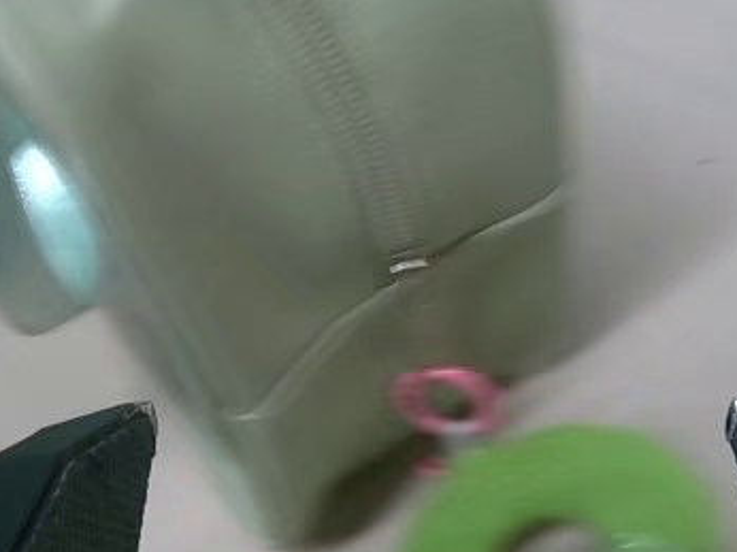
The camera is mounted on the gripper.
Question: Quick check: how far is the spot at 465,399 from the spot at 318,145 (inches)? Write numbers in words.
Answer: Three inches.

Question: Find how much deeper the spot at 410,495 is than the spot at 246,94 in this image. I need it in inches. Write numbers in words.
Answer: Two inches.

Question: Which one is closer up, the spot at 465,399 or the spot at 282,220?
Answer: The spot at 282,220.

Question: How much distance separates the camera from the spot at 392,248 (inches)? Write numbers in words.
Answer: Seven inches.

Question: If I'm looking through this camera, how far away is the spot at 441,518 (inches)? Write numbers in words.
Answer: Eight inches.

